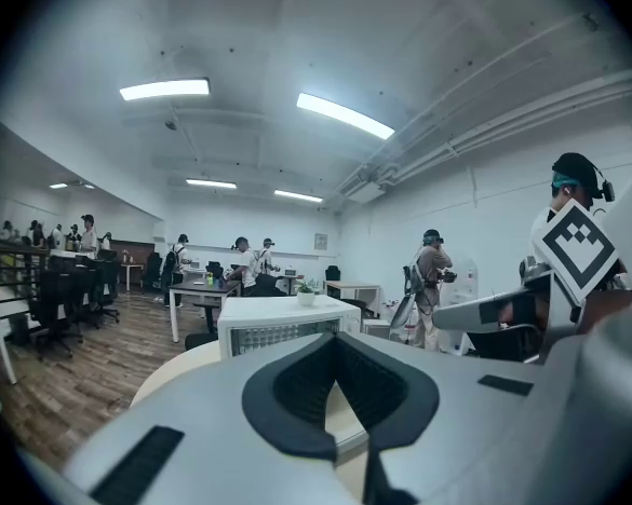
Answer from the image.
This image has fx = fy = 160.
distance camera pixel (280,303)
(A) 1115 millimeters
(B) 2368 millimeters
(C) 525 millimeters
C
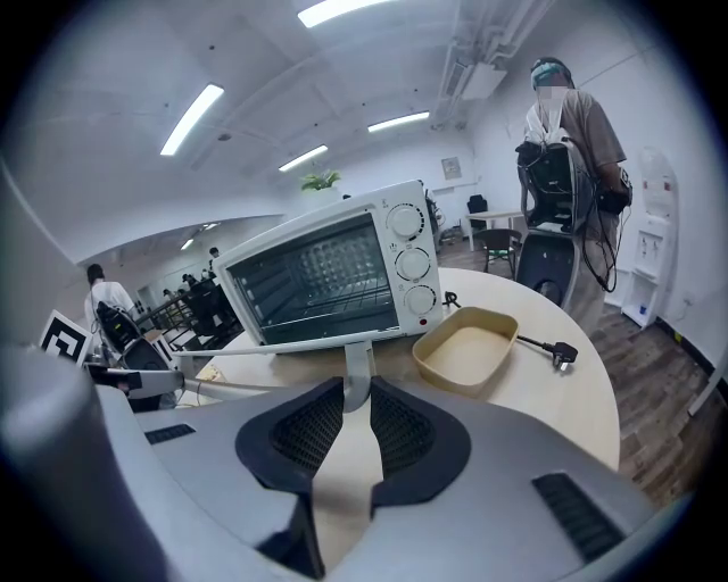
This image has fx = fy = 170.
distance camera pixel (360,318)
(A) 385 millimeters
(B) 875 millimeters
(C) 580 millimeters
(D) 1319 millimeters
A
